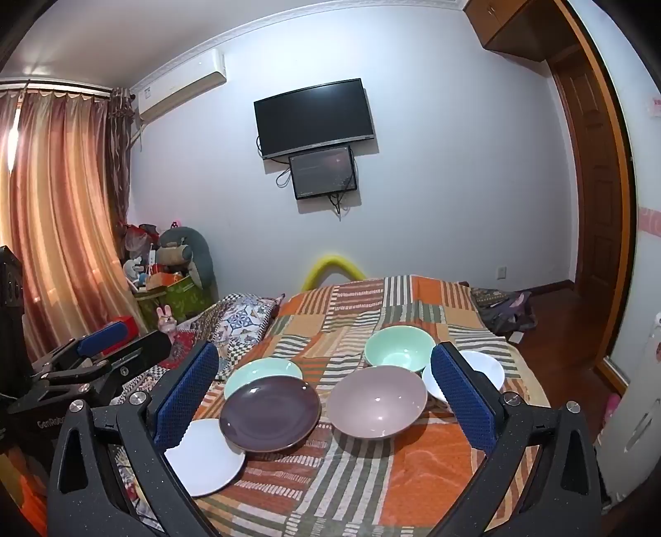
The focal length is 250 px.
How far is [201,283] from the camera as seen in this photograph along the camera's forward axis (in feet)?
5.381

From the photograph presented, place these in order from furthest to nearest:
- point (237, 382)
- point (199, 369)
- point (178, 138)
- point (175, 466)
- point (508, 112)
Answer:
point (178, 138), point (508, 112), point (237, 382), point (175, 466), point (199, 369)

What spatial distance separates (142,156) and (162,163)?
0.986 ft

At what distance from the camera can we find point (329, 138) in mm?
1390

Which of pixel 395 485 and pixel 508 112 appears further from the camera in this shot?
pixel 508 112

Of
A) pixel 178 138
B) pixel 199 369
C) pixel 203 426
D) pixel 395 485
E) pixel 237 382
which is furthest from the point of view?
pixel 178 138

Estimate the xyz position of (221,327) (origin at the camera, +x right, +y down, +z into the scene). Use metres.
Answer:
(-0.394, 0.203, 0.914)

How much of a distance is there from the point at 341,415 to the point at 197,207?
1.815m

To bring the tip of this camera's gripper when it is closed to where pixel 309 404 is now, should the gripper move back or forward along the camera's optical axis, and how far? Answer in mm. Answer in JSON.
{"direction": "forward", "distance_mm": 286}

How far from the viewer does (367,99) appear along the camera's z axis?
4.399 ft

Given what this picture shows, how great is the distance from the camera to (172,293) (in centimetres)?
144.6

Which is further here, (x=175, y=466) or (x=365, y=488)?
(x=175, y=466)

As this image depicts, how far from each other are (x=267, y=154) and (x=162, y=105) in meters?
1.114

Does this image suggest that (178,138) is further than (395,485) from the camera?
Yes

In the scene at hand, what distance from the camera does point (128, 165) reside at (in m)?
1.592

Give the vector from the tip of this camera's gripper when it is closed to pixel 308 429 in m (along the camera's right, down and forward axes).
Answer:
(-0.025, 0.212, 0.226)

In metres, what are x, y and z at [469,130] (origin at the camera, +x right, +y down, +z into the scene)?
(0.972, -0.959, 1.302)

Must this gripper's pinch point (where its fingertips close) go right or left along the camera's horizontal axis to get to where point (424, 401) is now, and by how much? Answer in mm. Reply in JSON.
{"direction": "right", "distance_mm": 144}

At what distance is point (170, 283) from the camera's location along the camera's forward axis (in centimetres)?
146.1

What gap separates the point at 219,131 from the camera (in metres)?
1.517

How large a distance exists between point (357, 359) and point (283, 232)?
128.4 cm

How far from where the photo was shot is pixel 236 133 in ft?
4.963

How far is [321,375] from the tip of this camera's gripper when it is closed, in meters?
0.434

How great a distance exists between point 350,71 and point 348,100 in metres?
0.274

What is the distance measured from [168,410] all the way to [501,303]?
65.55 inches

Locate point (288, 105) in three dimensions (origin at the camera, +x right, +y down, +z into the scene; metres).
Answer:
(-0.219, -1.068, 1.346)

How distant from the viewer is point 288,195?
5.272 feet
